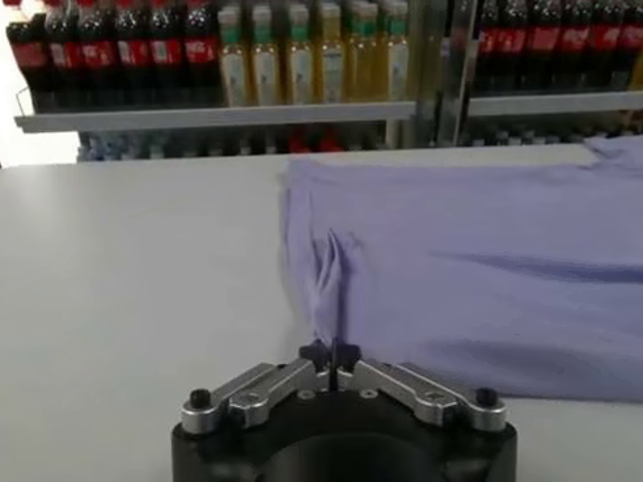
Report the depth value at the spot at pixel (125, 414).
A) 8.1 in
B) 5.6 in
A)
What's nearer the camera in this picture, the spot at pixel (536, 452) or the spot at pixel (98, 26)?
A) the spot at pixel (98, 26)
B) the spot at pixel (536, 452)
B)
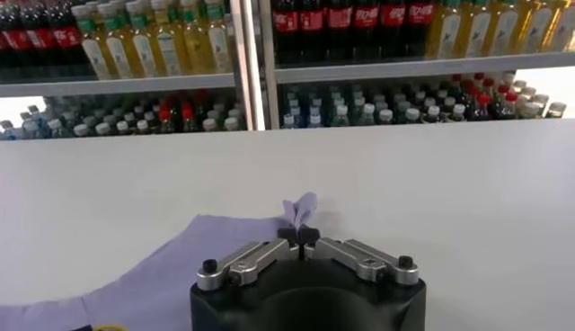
Report the depth value at the spot at pixel (346, 22).
A) 16.5 in
B) 31.1 in
B)
What's nearer the camera in this picture, the spot at pixel (528, 288) or the spot at pixel (11, 202)?
A) the spot at pixel (11, 202)
B) the spot at pixel (528, 288)
B)
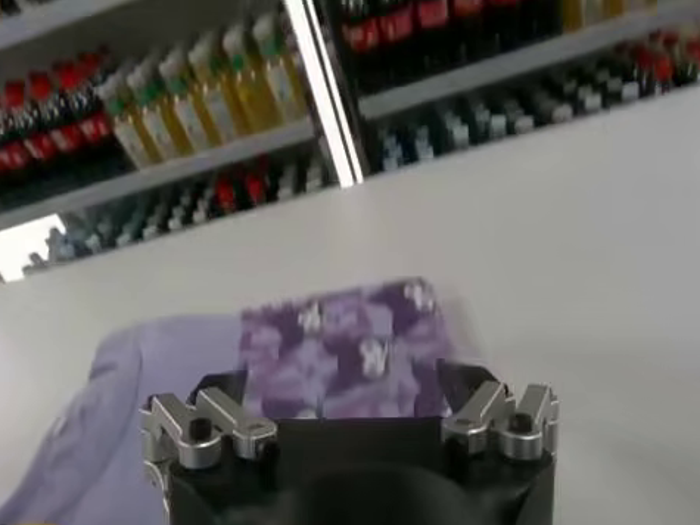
Report the depth value at the spot at pixel (556, 154).
A) 39.3 in
B) 19.1 in
B)
What's nearer the camera in this picture, the spot at pixel (124, 65) or the spot at pixel (416, 325)?
A) the spot at pixel (124, 65)
B) the spot at pixel (416, 325)
B)
